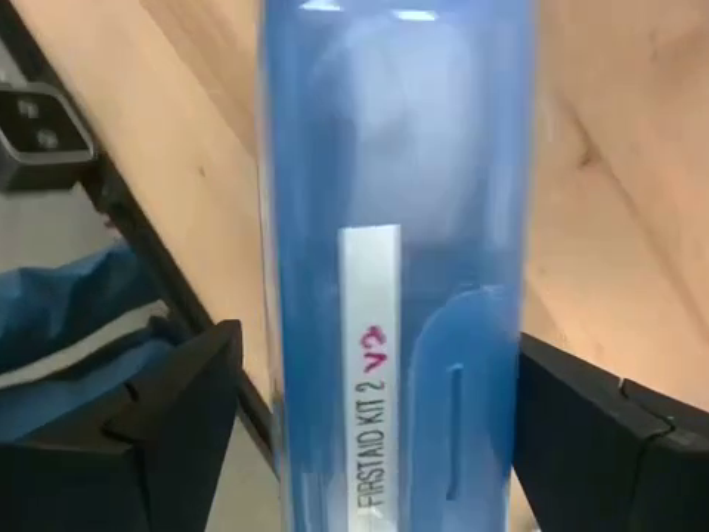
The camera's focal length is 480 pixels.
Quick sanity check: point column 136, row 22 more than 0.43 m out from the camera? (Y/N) N.
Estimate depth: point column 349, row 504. Approximately 0.079 m.
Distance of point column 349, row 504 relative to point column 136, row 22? ~0.241 m
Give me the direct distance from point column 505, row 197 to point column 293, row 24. I'd say 0.041 m.
